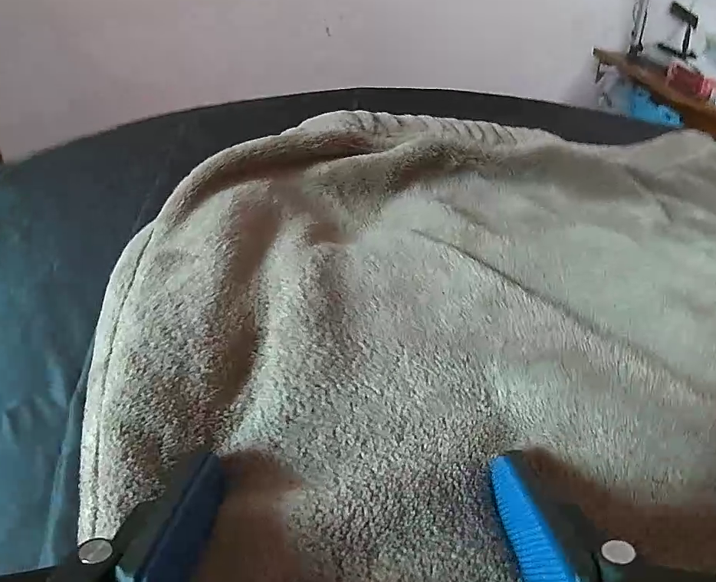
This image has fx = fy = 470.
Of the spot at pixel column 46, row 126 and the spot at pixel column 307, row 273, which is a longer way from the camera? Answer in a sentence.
The spot at pixel column 46, row 126 is more distant.
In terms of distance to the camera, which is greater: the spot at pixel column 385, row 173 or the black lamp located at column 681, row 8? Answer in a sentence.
The black lamp located at column 681, row 8 is deeper.
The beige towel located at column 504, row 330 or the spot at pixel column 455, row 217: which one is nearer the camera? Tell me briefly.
Closer: the beige towel located at column 504, row 330
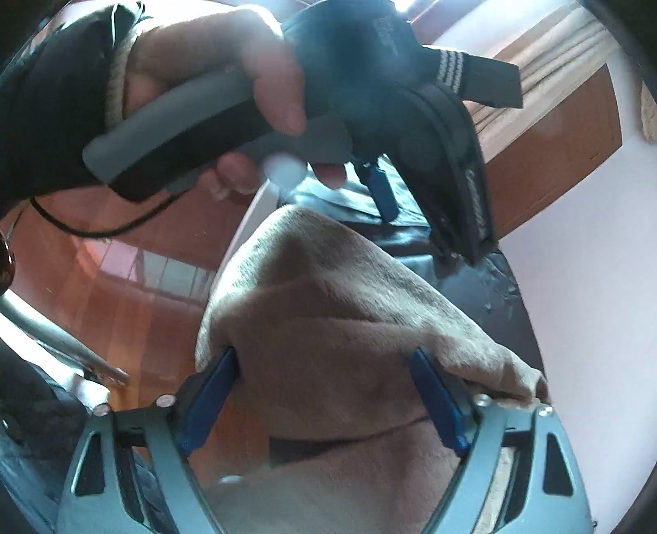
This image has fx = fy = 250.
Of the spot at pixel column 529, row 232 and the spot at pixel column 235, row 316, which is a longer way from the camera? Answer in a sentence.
The spot at pixel column 529, row 232 is more distant.
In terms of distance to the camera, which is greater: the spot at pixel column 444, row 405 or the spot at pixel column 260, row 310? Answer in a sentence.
The spot at pixel column 260, row 310 is deeper.
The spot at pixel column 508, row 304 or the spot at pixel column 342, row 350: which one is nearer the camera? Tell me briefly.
Closer: the spot at pixel column 342, row 350
